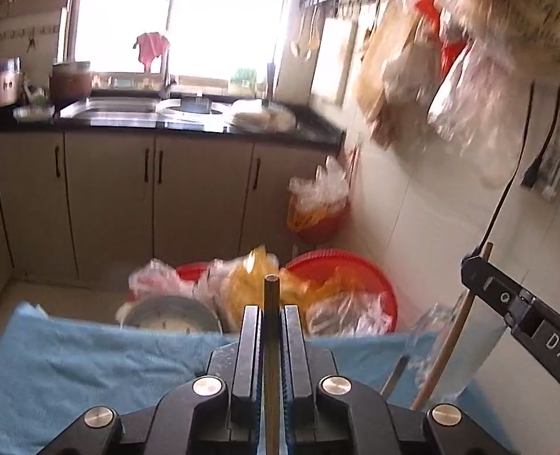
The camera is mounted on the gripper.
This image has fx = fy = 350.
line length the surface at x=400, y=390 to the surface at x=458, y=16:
56.7 cm.
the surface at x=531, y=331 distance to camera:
9.9 cm.
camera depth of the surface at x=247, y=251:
152.3 cm.
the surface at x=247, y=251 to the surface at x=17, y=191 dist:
104.6 cm.
